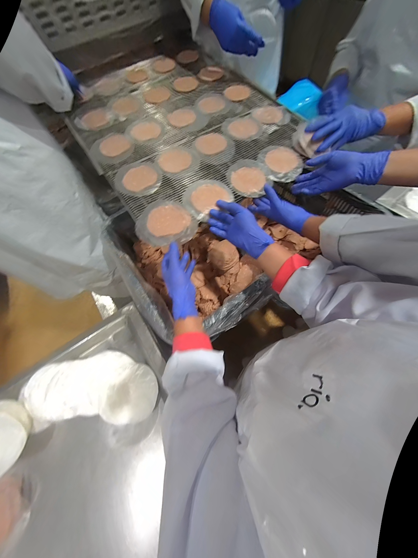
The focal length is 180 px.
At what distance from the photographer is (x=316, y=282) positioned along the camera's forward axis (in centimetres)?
31.9

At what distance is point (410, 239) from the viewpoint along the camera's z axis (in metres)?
0.24

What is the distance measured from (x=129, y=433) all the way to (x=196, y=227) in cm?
50.1

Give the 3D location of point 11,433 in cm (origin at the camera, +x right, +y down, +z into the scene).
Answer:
(-43.5, 33.9, 40.3)

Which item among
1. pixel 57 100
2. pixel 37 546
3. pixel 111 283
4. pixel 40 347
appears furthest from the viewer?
pixel 40 347

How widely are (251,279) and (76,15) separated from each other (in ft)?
3.27

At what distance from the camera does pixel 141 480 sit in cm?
38.7

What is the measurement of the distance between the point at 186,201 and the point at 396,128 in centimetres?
60.6

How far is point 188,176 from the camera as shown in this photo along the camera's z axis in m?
0.49

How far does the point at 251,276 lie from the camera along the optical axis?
590mm

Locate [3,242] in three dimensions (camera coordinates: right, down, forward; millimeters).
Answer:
(-604, -106, 539)

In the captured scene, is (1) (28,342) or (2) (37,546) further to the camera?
(1) (28,342)

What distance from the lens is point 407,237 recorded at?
0.802 feet

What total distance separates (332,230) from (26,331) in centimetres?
208.0

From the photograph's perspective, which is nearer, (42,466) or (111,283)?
(42,466)

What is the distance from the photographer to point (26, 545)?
0.36 m

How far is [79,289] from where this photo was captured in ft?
2.57

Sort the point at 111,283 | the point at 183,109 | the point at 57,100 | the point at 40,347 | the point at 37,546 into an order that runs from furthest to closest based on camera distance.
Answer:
the point at 40,347
the point at 111,283
the point at 183,109
the point at 57,100
the point at 37,546

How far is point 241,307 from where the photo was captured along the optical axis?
457mm

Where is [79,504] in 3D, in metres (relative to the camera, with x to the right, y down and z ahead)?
(-0.266, 0.464, 0.377)

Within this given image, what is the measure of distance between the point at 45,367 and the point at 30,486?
237 millimetres

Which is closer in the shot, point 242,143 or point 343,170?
point 343,170

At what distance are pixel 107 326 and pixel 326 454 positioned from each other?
552 mm
